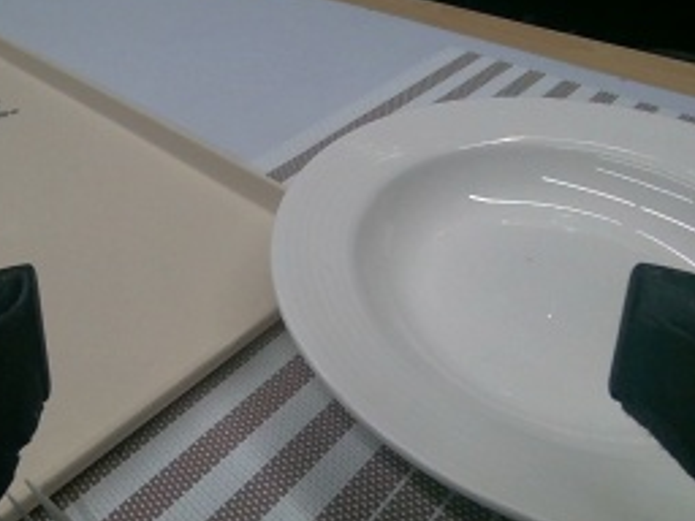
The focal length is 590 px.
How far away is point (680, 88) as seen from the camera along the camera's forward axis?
1.352 ft

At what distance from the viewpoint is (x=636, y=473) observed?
6.20 inches

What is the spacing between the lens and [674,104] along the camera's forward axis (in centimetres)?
36.5

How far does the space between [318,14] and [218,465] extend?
398 mm

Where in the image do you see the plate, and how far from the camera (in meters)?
[571, 259], 0.249 meters

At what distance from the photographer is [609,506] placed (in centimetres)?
14.6

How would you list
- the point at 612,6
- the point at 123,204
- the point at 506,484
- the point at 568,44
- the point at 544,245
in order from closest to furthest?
the point at 506,484
the point at 544,245
the point at 123,204
the point at 568,44
the point at 612,6

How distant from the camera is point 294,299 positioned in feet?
0.62

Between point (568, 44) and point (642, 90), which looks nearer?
point (642, 90)

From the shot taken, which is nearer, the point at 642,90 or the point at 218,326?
the point at 218,326

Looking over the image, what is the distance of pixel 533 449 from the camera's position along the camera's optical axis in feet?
0.53

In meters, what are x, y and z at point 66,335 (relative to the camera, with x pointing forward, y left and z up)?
(0.214, 0.107, -0.029)

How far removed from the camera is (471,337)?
217 millimetres

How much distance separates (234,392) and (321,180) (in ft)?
0.30

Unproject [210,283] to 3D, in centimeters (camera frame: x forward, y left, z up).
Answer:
(23.7, 5.7, -0.9)

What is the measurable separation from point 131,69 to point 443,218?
267 millimetres

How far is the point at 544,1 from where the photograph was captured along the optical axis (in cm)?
168.9

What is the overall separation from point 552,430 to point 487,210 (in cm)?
11.3
